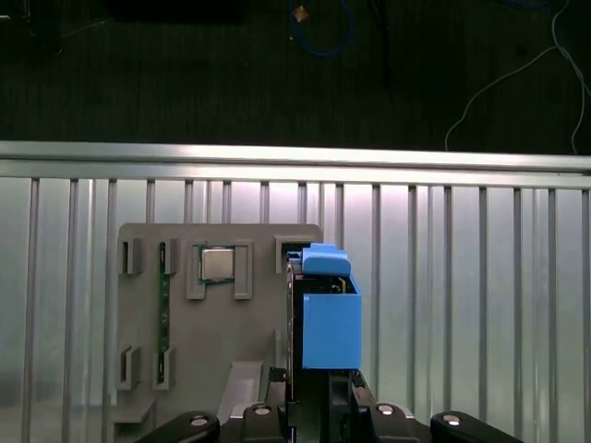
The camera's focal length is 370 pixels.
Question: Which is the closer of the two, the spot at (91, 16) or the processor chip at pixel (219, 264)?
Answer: Closer: the processor chip at pixel (219, 264)

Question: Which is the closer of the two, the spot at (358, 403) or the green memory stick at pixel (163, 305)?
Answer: Closer: the spot at (358, 403)

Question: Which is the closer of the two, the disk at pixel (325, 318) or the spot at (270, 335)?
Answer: Closer: the disk at pixel (325, 318)

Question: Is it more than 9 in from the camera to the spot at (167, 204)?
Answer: yes

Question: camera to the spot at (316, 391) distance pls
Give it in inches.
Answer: It's 5.0 in away.

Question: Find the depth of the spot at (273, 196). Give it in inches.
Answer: Its depth is about 15.1 in.

